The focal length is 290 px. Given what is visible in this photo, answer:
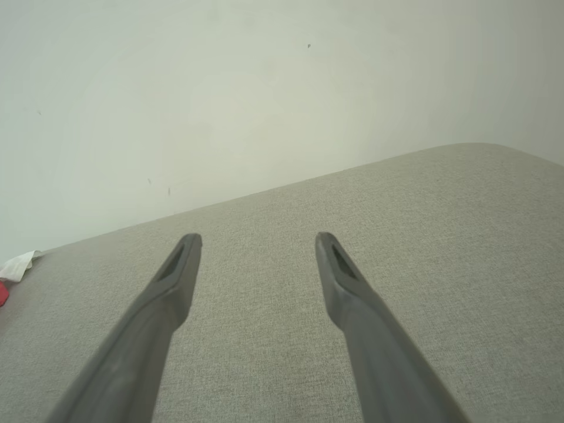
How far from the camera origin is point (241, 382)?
201mm

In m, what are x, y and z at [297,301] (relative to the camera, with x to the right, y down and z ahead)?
(0.014, 0.080, 0.251)

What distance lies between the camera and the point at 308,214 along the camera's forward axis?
1.216 ft

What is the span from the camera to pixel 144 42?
517 mm

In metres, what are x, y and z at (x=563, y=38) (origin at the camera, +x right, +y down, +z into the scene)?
(0.506, -0.312, 0.532)

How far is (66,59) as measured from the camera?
1.708 feet

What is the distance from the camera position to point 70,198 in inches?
24.66

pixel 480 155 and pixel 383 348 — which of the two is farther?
pixel 480 155

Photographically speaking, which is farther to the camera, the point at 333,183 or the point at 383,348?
the point at 333,183

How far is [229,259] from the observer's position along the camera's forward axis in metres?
0.325

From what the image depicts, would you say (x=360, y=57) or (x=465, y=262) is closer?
(x=465, y=262)

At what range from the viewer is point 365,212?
1.125 feet

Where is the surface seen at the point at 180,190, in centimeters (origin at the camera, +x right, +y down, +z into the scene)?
(-22.3, -4.7, 62.8)

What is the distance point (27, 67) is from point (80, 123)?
128 mm

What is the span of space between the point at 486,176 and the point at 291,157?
0.345 metres

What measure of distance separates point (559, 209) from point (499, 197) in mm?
51

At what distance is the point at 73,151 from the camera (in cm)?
58.5

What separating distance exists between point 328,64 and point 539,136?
0.459 m

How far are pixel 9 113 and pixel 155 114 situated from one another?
0.300 metres

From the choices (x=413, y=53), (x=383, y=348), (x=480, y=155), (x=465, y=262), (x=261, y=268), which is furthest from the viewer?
(x=413, y=53)

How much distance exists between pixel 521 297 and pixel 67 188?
2.549ft

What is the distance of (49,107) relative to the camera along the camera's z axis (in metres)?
0.551

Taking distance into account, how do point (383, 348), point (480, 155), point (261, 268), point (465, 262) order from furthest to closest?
1. point (480, 155)
2. point (261, 268)
3. point (465, 262)
4. point (383, 348)
